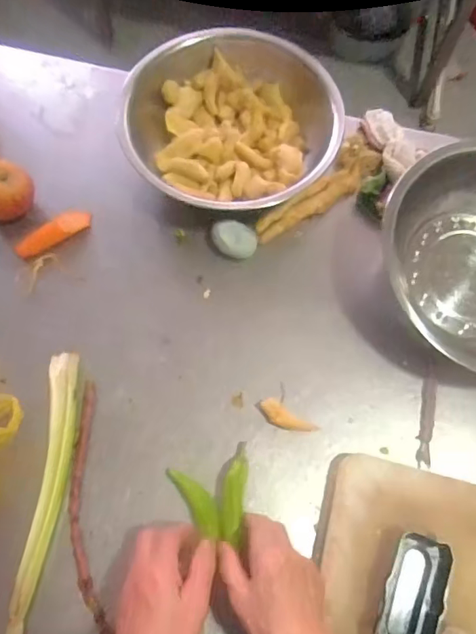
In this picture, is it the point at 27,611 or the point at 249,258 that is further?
the point at 249,258

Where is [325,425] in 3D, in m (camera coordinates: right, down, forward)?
(0.099, 0.122, 0.561)

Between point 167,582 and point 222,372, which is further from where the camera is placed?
point 222,372

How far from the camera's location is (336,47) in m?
1.76

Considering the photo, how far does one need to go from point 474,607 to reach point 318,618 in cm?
17.5

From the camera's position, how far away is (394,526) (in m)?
0.50

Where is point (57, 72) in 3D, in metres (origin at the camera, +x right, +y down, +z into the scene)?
(-0.267, -0.361, 0.737)

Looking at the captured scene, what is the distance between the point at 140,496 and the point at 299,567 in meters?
0.19

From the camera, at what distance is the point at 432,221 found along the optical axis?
0.63 metres

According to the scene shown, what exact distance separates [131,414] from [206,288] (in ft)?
0.57

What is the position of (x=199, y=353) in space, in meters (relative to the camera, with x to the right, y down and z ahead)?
(-0.045, 0.043, 0.590)

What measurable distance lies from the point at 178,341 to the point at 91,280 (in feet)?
0.44

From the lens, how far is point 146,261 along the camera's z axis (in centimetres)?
63.3

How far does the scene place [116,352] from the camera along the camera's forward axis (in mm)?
582

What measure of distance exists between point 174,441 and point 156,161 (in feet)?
1.17

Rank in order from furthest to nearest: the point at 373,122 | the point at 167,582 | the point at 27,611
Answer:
the point at 373,122, the point at 27,611, the point at 167,582

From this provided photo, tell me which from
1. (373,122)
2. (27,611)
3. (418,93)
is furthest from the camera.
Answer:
(418,93)

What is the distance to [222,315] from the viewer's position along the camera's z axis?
23.82 inches

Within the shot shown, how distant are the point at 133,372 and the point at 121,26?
163.2 cm

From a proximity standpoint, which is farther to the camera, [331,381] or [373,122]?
[373,122]

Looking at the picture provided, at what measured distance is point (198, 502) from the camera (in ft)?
1.72

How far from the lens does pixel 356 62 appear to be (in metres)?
1.78

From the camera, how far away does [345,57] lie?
5.827ft
